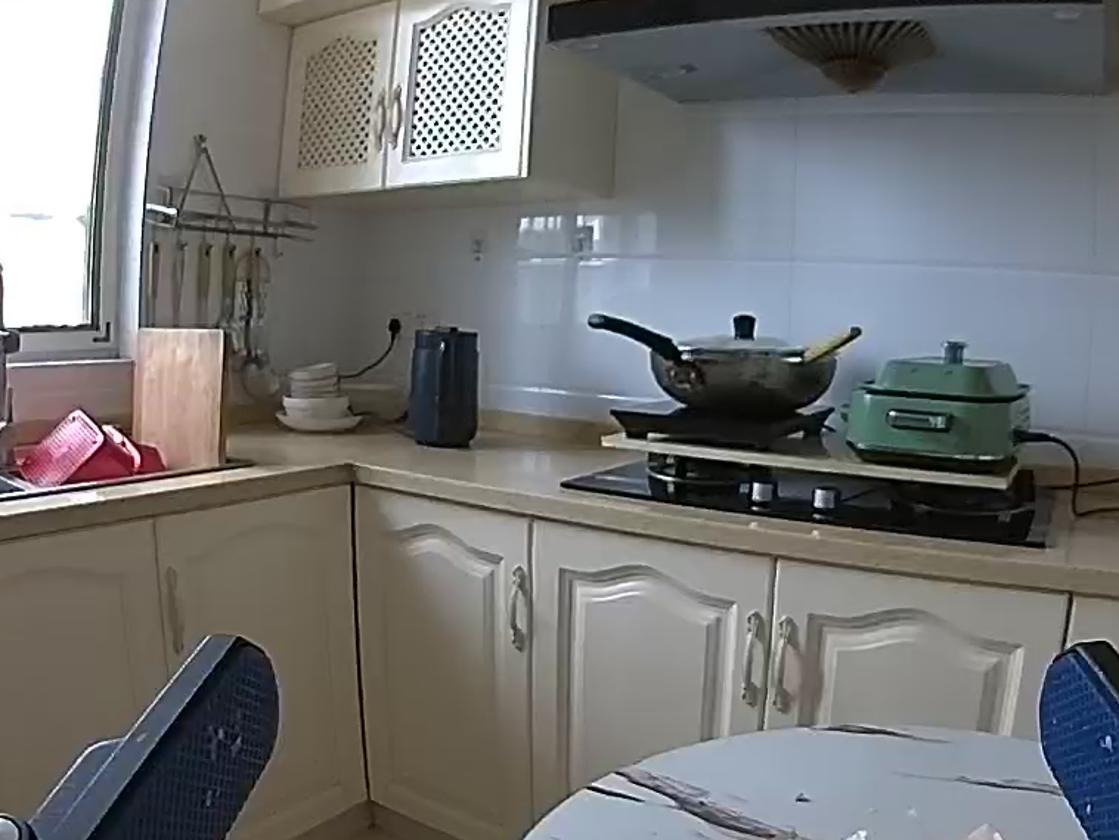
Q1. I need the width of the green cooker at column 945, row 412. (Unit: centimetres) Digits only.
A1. 15.6

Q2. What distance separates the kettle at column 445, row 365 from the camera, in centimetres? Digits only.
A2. 176.5

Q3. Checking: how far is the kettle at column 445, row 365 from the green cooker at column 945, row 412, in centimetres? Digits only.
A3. 99.8

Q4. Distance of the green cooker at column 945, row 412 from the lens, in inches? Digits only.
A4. 46.2

